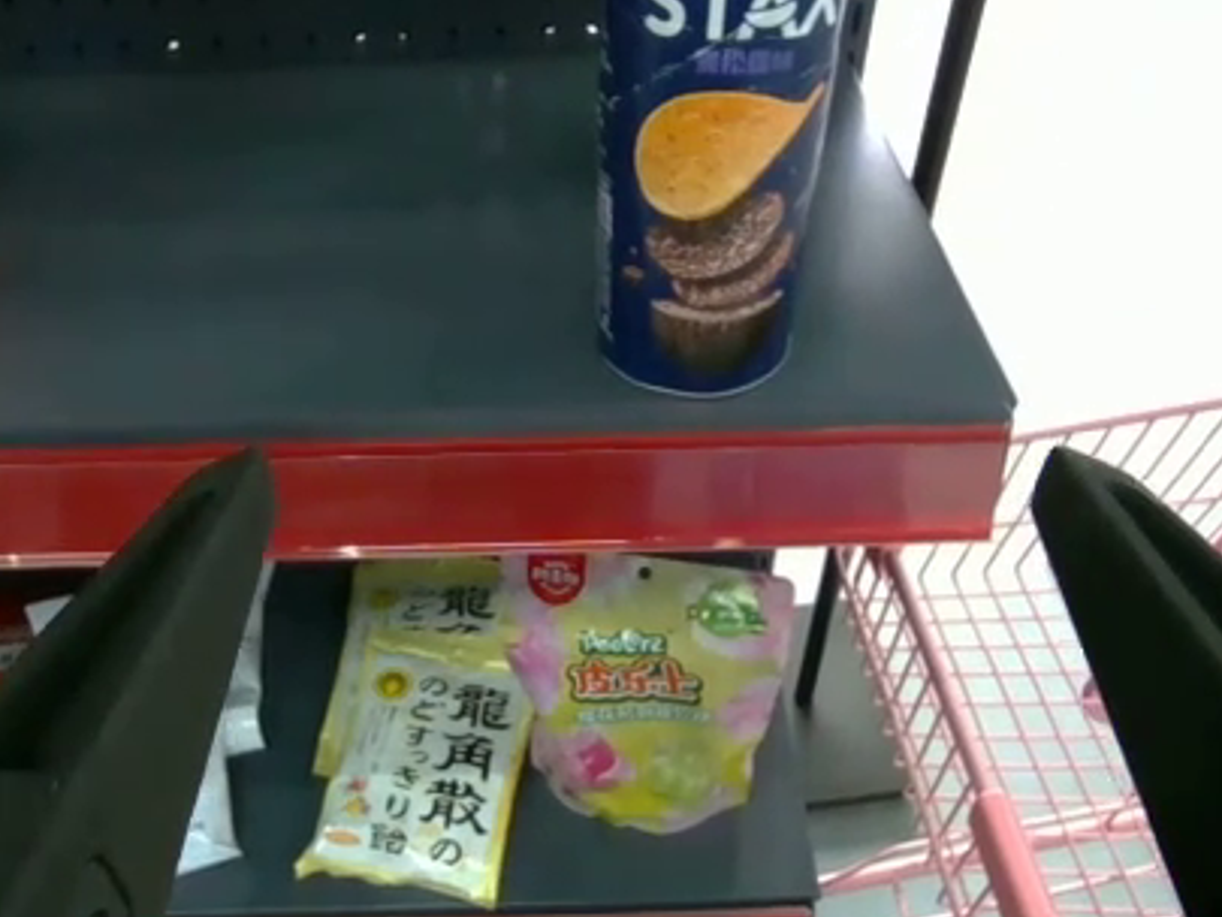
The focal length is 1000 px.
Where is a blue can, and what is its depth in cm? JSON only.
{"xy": [719, 37], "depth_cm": 23.7}
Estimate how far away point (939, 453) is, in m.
0.317
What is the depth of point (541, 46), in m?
0.529
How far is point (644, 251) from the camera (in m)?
0.286
